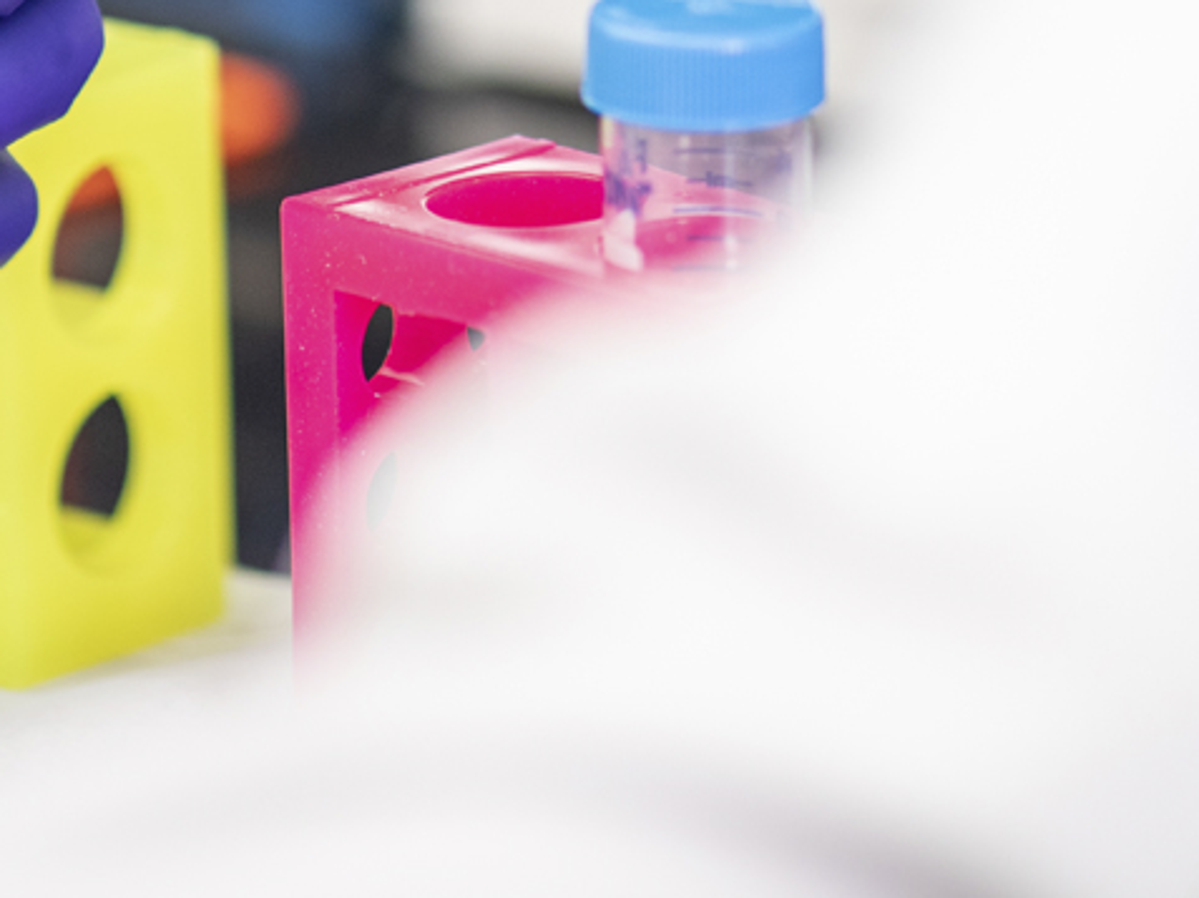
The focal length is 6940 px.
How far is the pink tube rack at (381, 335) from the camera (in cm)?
117.4
